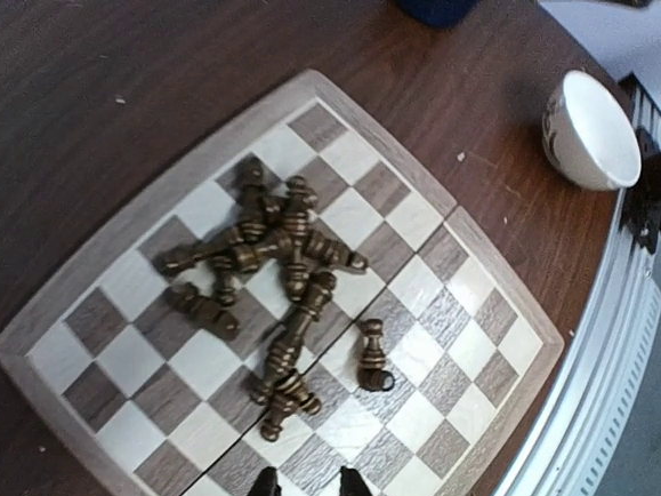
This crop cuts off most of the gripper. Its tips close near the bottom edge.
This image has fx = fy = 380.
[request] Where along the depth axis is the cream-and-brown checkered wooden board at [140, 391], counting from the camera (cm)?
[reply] 19.3 centimeters
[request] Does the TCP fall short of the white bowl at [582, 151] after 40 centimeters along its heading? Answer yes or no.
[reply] No
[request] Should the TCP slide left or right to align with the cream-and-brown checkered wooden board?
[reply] Left
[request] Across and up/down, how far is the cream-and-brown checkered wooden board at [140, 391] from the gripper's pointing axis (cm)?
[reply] 9.4 centimeters left; 4.6 centimeters down
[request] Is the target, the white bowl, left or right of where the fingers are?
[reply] Right
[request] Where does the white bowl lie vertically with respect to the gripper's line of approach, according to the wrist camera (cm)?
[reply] 8.5 centimeters up
